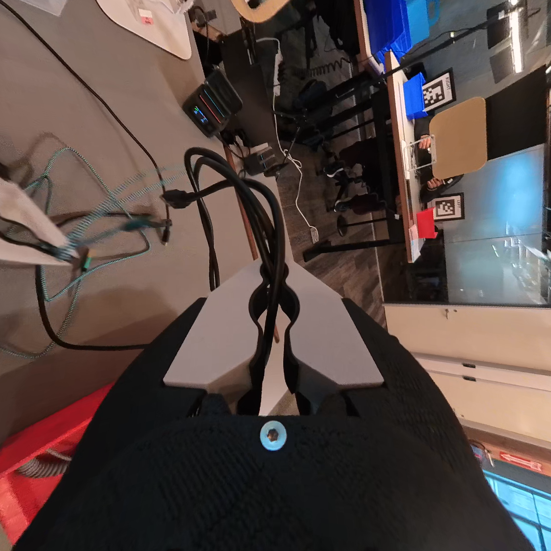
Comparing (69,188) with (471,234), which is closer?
(69,188)

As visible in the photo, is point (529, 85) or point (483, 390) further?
point (483, 390)

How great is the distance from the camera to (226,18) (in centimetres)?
56.7

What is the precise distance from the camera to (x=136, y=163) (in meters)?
0.395

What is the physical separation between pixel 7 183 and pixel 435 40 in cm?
407.6

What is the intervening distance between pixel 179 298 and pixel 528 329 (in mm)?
4409

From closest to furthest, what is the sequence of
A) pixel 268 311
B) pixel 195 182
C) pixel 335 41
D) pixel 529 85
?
1. pixel 268 311
2. pixel 195 182
3. pixel 529 85
4. pixel 335 41

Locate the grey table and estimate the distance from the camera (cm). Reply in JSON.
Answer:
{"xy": [104, 134], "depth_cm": 36.1}

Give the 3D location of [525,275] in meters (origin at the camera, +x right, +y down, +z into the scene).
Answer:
(3.132, 0.002, 2.901)

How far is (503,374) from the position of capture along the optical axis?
10.865ft

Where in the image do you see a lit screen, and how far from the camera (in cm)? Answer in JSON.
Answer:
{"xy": [200, 115], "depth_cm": 46.4}

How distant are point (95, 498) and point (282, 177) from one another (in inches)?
81.18

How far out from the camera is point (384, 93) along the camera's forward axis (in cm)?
136.5

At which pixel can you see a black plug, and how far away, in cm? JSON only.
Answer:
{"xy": [176, 198], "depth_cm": 18.4}

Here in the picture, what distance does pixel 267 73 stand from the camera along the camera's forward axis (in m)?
1.766

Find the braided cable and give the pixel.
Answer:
[119,259]

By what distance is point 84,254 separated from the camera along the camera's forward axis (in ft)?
1.100

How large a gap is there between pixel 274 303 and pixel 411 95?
201.5 centimetres

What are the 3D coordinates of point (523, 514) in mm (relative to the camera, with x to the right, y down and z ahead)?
(3623, 3505, 3384)

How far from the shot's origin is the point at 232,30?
57.9 centimetres

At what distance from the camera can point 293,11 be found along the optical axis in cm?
203.5
